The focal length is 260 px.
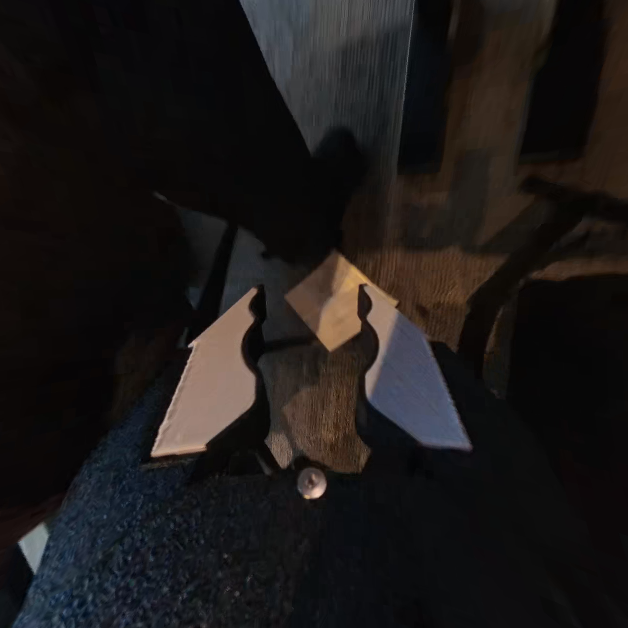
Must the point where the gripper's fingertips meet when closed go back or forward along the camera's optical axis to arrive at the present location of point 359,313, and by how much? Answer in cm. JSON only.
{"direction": "back", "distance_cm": 2.0}

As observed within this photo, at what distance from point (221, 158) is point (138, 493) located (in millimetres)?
249

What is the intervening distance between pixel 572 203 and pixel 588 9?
259 millimetres

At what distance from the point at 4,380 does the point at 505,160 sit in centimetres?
63.3

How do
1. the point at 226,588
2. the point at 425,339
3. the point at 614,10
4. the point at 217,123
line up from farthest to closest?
the point at 614,10
the point at 217,123
the point at 425,339
the point at 226,588

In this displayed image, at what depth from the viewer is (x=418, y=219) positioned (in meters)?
0.504

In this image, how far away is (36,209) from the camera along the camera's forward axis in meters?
0.137

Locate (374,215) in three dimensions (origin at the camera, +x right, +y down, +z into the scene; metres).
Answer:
(0.124, -0.203, 0.543)

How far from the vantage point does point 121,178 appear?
0.573 ft

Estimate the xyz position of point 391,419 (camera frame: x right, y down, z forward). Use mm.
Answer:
(20, 27, 68)

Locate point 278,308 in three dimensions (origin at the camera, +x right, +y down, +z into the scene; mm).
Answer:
(-91, -14, 677)

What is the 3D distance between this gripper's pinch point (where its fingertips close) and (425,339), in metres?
0.074

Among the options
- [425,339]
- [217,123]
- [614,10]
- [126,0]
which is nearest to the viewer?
[425,339]

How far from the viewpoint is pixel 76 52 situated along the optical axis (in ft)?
0.408

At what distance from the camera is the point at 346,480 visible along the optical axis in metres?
0.052

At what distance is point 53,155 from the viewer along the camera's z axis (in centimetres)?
13.6

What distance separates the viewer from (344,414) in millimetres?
618

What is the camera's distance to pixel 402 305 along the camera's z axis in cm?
53.4

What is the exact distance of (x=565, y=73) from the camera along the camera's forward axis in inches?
15.01

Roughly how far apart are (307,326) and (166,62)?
52.4 cm

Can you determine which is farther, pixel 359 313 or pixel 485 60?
pixel 485 60

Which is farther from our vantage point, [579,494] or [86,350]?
[86,350]

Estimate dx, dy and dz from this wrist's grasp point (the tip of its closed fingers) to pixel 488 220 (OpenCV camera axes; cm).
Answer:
(29.9, -14.5, 29.9)

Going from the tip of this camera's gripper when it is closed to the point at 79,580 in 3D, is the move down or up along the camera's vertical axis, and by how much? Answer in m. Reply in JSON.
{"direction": "down", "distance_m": 0.057}

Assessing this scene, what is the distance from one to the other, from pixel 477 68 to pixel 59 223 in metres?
0.618

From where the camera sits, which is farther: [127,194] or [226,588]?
[127,194]

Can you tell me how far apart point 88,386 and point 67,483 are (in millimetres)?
86
